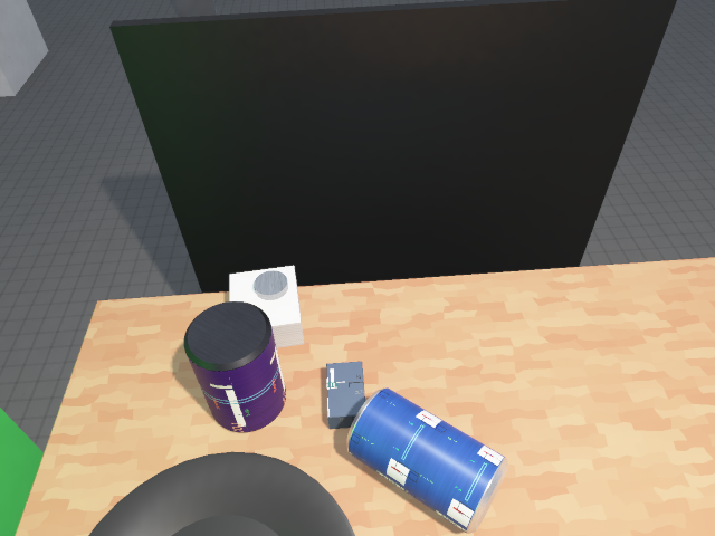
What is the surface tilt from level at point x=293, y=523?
18°.
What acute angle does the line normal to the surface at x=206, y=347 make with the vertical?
0°.
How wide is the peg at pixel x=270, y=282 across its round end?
3.6 cm.
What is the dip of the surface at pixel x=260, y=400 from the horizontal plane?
90°.
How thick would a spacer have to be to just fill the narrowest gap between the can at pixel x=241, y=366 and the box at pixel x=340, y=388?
4.1 cm.
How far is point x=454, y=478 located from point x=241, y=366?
18.7 cm.
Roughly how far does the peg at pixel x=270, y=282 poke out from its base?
0.9 cm.
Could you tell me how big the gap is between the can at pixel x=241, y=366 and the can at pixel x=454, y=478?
8.0 cm.
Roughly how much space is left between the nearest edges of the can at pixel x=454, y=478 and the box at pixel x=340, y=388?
0.5 cm.
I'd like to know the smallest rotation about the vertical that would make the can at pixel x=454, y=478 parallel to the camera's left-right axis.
36°.
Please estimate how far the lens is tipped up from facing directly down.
45°.
